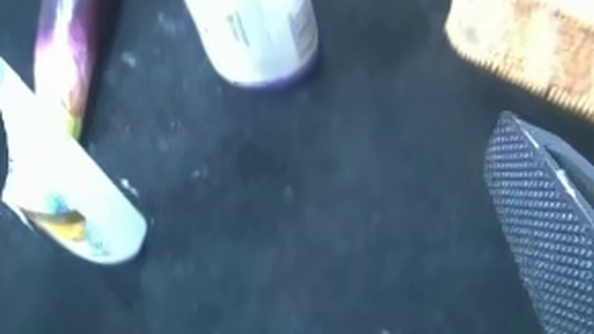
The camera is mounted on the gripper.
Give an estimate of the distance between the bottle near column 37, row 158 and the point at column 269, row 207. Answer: 12.8cm
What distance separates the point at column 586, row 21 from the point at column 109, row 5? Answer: 28.8cm
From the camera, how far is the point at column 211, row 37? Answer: 35.4cm
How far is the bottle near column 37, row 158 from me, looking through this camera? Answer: 26.6cm
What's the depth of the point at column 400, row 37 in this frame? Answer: 38.7cm
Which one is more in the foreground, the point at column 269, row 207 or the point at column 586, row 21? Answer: The point at column 586, row 21
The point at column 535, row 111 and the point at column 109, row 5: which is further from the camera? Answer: The point at column 109, row 5
